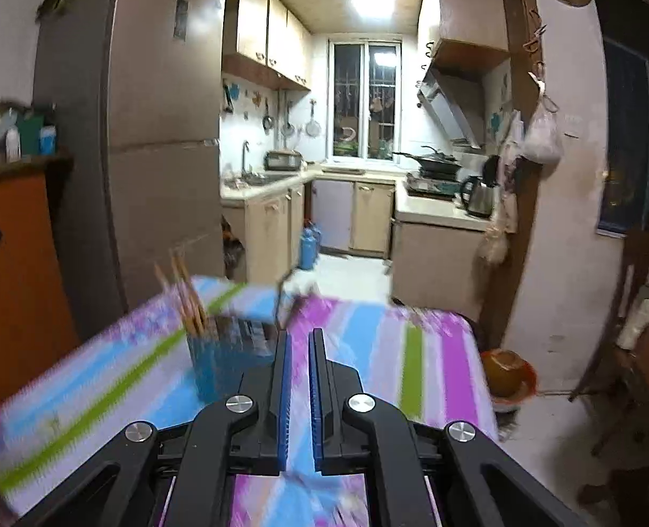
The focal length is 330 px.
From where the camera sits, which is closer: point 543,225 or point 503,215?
point 543,225

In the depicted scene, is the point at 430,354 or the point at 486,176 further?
the point at 486,176

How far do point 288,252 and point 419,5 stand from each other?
2377 millimetres

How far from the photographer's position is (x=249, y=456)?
0.218 ft

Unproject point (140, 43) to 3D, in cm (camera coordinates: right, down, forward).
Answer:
(-54.3, -66.5, 70.6)

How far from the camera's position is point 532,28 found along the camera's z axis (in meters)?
0.88

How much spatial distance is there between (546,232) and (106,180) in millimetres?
1623

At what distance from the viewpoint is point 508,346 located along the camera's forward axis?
137.0 cm

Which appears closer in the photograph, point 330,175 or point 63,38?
point 63,38

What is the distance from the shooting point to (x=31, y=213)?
699mm

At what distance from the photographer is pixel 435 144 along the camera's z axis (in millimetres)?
3058

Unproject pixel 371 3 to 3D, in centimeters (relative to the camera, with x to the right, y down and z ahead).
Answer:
(45.1, -216.2, 208.8)

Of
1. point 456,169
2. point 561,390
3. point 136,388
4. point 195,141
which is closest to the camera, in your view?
point 136,388

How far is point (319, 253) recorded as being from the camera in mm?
3324

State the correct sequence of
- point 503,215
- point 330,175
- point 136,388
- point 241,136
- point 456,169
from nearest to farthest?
1. point 136,388
2. point 503,215
3. point 456,169
4. point 241,136
5. point 330,175

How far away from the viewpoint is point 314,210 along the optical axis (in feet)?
10.40

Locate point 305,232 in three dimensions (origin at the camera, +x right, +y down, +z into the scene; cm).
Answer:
(-16.8, -28.1, 295.5)

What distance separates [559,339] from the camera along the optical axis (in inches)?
51.31

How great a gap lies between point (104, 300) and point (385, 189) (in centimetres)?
253.8

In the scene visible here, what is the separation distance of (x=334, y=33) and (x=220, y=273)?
301.9 cm

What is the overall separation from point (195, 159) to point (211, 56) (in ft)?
1.42

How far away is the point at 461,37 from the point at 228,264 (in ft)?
5.75

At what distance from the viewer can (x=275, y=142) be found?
335.0 centimetres
